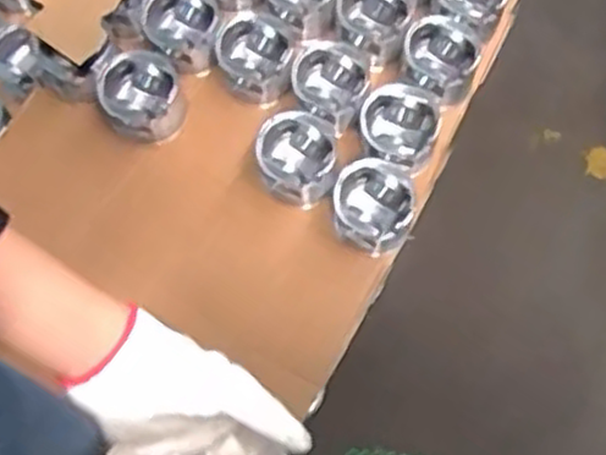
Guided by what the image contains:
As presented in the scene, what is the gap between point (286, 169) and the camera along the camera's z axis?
1.173 m

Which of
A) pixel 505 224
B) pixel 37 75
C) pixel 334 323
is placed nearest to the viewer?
pixel 334 323

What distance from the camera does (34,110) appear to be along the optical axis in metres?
1.294

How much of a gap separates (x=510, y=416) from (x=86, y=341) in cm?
99.3

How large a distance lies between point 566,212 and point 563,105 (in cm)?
21.6

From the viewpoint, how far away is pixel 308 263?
3.887 ft

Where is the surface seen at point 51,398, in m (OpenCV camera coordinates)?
(-0.225, 0.153, 0.769)

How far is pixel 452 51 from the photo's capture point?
4.050 ft

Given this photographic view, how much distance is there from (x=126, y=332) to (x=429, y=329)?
99.0cm

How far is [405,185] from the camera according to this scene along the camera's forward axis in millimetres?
1131

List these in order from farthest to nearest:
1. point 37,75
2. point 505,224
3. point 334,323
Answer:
point 505,224 → point 37,75 → point 334,323

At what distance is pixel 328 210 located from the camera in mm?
1210

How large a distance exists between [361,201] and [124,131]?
1.236 feet

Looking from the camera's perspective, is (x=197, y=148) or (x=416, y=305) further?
(x=416, y=305)

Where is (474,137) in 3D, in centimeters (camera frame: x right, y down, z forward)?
(32.6, -17.0, 153.9)

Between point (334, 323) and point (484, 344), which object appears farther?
point (484, 344)

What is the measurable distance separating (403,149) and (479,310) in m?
0.415

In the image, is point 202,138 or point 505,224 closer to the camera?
point 202,138

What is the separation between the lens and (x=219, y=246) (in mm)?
1197

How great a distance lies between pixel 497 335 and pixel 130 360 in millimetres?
1023

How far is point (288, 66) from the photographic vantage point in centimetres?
122.1

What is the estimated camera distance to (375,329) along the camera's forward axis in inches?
54.92

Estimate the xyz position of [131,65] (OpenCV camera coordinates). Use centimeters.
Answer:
(-24.9, -23.7, 122.5)
